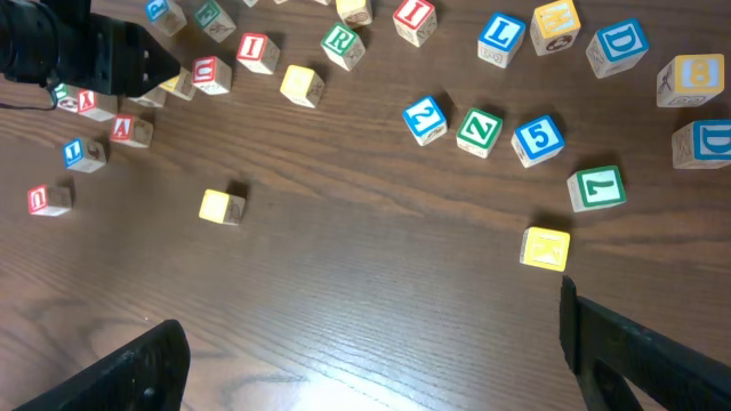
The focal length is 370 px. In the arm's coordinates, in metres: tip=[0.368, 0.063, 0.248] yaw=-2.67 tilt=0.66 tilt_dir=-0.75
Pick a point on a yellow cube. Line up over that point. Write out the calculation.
Yellow cube: at (544, 251)
Where the gripper would land: (437, 292)
Offset right in the picture ~ 0.087 m
Offset up in the picture ~ 0.034 m
Picture right, in the arm's axes = (cos(yaw), sin(yaw)) = (cos(-2.67), sin(-2.67)) = (-0.891, -0.454)
Picture up, in the arm's axes = (-sin(yaw), cos(yaw)) = (0.454, -0.891)
Move = offset right * picture right + offset up * picture up = 0.087 * (-0.891, -0.454) + 0.034 * (0.454, -0.891) = (-0.062, -0.070) m
Goal = tip + move = (0.368, 0.063) + (-0.062, -0.070) = (0.306, -0.007) m
Distance to move = sqrt((-0.062)**2 + (-0.070)**2) = 0.094 m
Already lined up (within 0.02 m)? 0.094 >= 0.02, so no
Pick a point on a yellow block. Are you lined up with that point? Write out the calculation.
Yellow block: at (214, 204)
Where the gripper would land: (437, 292)
Offset right in the picture ~ -0.221 m
Offset up in the picture ~ 0.086 m
Picture right, in the arm's axes = (cos(yaw), sin(yaw)) = (cos(-2.67), sin(-2.67)) = (-0.891, -0.454)
Picture up, in the arm's axes = (-sin(yaw), cos(yaw)) = (0.454, -0.891)
Move = offset right * picture right + offset up * picture up = -0.221 * (-0.891, -0.454) + 0.086 * (0.454, -0.891) = (0.236, 0.024) m
Goal = tip + move = (0.368, 0.063) + (0.236, 0.024) = (0.604, 0.087) m
Distance to move = sqrt(0.236**2 + 0.024**2) = 0.237 m
Lined up (within 0.02 m)? 0.237 >= 0.02, so no
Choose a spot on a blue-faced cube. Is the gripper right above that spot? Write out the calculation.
Blue-faced cube: at (500, 38)
Where the gripper would land: (437, 292)
Offset right in the picture ~ 0.066 m
Offset up in the picture ~ 0.220 m
Picture right, in the arm's axes = (cos(yaw), sin(yaw)) = (cos(-2.67), sin(-2.67)) = (-0.891, -0.454)
Picture up, in the arm's axes = (-sin(yaw), cos(yaw)) = (0.454, -0.891)
Move = offset right * picture right + offset up * picture up = 0.066 * (-0.891, -0.454) + 0.220 * (0.454, -0.891) = (0.041, -0.226) m
Goal = tip + move = (0.368, 0.063) + (0.041, -0.226) = (0.409, -0.163) m
Distance to move = sqrt(0.041**2 + (-0.226)**2) = 0.230 m
Lined up (within 0.02 m)? 0.230 >= 0.02, so no
